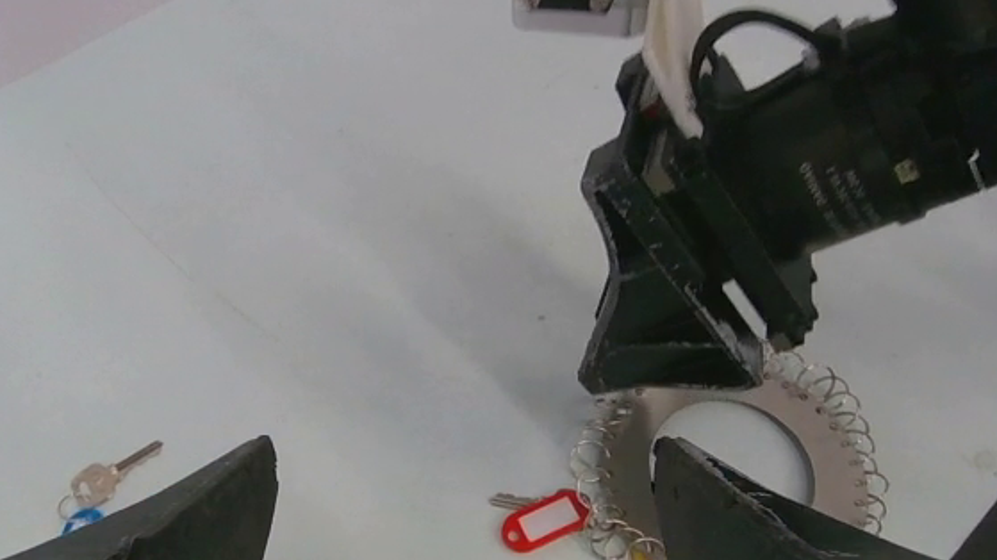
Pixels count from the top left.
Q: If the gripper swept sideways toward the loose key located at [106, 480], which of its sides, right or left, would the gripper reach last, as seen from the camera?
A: left
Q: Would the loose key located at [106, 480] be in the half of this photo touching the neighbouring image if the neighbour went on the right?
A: no
